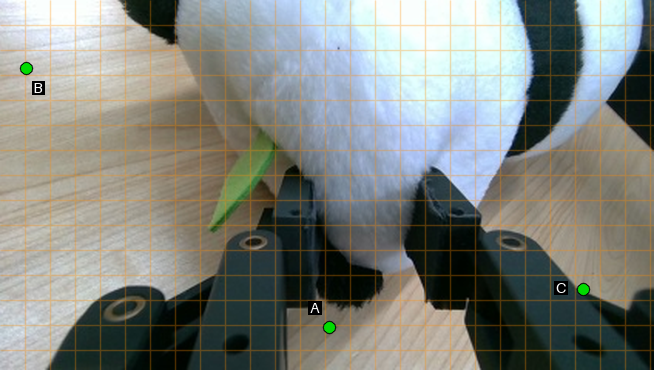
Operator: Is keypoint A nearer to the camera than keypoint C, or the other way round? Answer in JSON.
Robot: {"value": "keypoint A"}
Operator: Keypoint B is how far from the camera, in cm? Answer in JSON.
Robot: {"value_cm": 13.6}
